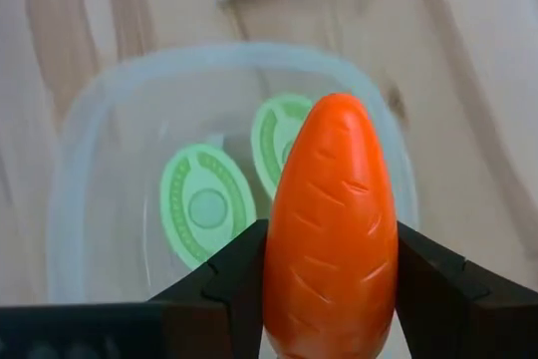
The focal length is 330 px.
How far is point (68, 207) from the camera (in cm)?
21.7
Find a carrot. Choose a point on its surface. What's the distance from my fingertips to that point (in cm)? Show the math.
Where the fingertips would meet: at (334, 234), depth ≈ 10.9 cm
Carrot: at (331, 240), depth ≈ 8.4 cm
Ahead = object depth - fingertip depth = 8.4 - 10.9 = -2.5 cm
Right of the fingertips ≈ -0.3 cm
Down from the fingertips ≈ -0.2 cm
Total distance = √(ahead² + right² + down²) = √((-2.5)² + (-0.3)² + (-0.2)²) = 2.5 cm
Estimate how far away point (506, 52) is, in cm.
18.9
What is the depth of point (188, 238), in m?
0.171
